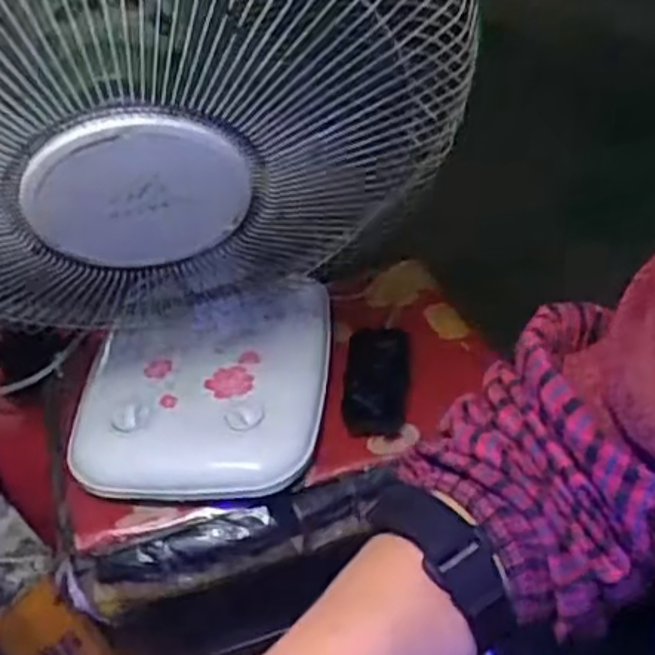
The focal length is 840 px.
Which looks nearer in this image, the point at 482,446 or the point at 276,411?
the point at 482,446

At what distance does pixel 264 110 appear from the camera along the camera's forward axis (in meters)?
0.47

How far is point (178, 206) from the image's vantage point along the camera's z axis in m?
0.48

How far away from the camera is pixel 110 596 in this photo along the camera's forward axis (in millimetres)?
671

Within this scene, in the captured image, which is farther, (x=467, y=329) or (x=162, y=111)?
(x=467, y=329)

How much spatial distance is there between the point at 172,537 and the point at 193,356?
16.0cm

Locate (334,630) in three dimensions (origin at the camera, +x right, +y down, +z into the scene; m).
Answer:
(0.002, 0.105, 0.287)

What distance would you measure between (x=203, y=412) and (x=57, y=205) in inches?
10.44

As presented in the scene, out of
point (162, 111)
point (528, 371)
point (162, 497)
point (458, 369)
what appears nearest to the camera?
point (528, 371)

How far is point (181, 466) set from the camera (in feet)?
2.17

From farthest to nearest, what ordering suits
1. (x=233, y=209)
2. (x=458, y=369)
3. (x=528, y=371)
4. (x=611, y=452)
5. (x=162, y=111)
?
(x=458, y=369)
(x=233, y=209)
(x=162, y=111)
(x=528, y=371)
(x=611, y=452)

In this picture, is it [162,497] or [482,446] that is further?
[162,497]

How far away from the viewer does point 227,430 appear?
26.51 inches

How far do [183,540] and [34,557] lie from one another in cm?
28.0

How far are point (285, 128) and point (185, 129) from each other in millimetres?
67

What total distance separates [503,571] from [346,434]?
0.40 meters

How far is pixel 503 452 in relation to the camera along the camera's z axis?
0.32m

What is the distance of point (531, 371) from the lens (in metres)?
0.32

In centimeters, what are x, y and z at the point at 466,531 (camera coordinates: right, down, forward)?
(5.3, 7.8, 31.8)

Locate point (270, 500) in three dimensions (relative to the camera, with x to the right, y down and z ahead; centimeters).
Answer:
(-4.6, 14.1, 68.2)

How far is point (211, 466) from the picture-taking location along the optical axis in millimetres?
662

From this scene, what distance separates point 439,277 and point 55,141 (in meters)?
0.47

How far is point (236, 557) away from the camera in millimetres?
683
